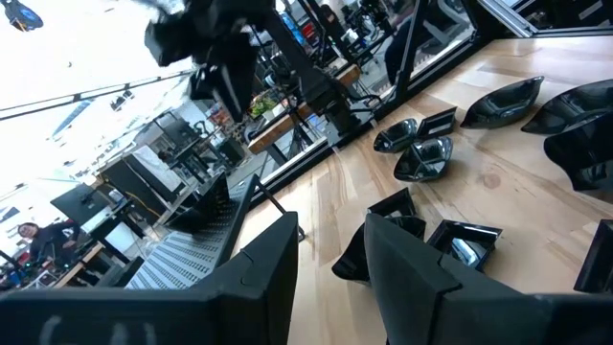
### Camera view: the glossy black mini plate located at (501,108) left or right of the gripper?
Looks like right.

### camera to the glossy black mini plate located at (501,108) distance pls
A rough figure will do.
Depth: 401 millimeters.

